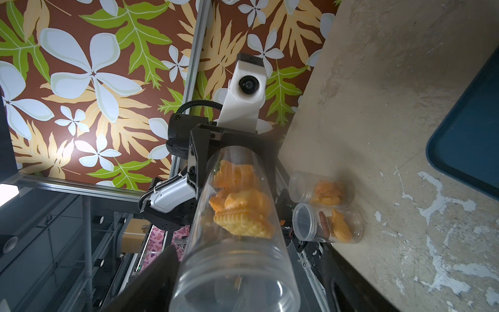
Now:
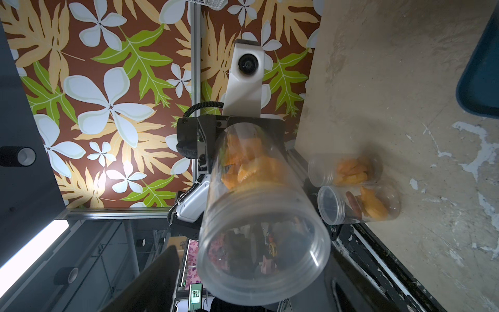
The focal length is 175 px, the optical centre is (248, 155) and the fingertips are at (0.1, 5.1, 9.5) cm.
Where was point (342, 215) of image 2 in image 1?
[313, 233]
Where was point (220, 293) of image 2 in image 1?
out of view
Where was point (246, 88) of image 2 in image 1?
[244, 108]
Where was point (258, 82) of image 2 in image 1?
[257, 103]
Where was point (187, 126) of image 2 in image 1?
[180, 124]
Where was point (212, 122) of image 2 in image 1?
[206, 137]
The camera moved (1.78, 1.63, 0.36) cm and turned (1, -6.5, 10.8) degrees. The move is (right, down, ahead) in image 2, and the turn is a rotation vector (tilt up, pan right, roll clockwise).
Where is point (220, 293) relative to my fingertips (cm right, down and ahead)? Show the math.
In image 1: out of view, so can't triangulate
Estimated depth ≈ 8.3 cm
Right of the camera ≈ -1.3 cm
Down from the camera ≈ 6.1 cm
Offset = (right, down, depth) - fingertips = (-1.3, 6.1, 8.3) - (0.1, 5.1, 9.5) = (-1.4, 1.0, -1.2) cm
Would the fingertips close on that exact spot? yes
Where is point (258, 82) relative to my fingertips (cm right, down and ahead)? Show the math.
In image 1: (257, 103)
Lens distortion: small, but non-square pixels can throw off triangulation
Estimated depth ≈ 19.7 cm
Right of the camera ≈ 1.1 cm
Down from the camera ≈ -7.6 cm
Offset = (right, down, depth) - fingertips = (1.1, -7.6, 19.7) - (0.1, 5.1, 9.5) = (1.0, -12.7, 10.2) cm
Would the fingertips close on that exact spot? no
